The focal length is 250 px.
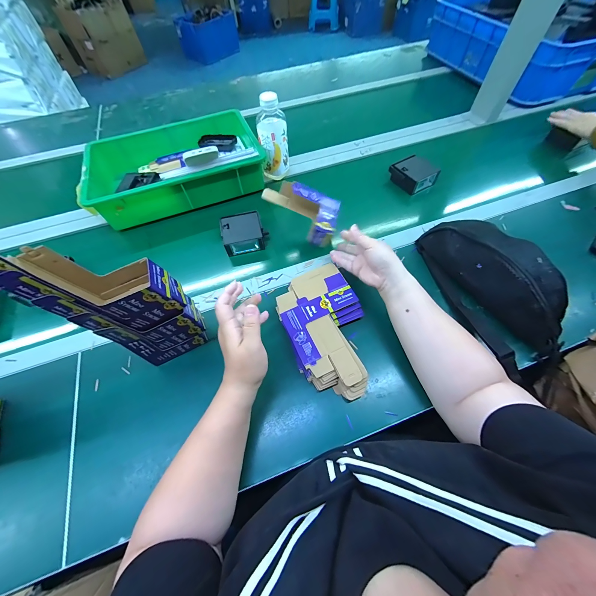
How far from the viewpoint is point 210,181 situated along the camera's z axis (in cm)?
59.3

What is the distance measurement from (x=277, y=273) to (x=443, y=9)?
1264mm

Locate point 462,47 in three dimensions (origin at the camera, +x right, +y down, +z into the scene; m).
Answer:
(0.605, -0.923, 0.930)

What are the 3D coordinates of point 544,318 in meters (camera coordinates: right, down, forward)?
(0.382, 0.031, 0.393)

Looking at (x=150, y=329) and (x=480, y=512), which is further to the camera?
(x=150, y=329)

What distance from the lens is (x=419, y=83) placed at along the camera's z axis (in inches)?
44.82

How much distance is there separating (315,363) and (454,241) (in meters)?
0.350

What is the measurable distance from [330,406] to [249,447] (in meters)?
0.134

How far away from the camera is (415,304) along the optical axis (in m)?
0.398

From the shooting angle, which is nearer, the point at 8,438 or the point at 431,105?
the point at 8,438

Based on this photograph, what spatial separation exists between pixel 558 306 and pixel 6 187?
2336 mm

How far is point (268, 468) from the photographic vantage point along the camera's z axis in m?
0.360

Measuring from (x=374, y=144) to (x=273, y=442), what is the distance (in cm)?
83.2

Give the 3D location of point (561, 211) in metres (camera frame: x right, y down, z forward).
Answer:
(0.601, -0.197, 0.577)

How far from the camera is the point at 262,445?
37.4cm

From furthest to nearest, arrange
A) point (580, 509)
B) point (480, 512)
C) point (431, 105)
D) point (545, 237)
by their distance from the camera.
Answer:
point (431, 105)
point (545, 237)
point (480, 512)
point (580, 509)

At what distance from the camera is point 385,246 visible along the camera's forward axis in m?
0.421

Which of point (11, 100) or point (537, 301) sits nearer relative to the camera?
point (537, 301)

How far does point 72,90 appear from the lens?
156.4 cm

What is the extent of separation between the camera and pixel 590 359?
1.153 feet

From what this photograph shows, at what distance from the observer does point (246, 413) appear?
0.333m

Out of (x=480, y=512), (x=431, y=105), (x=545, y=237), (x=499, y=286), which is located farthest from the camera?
(x=431, y=105)

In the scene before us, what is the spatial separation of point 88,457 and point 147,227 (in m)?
0.505
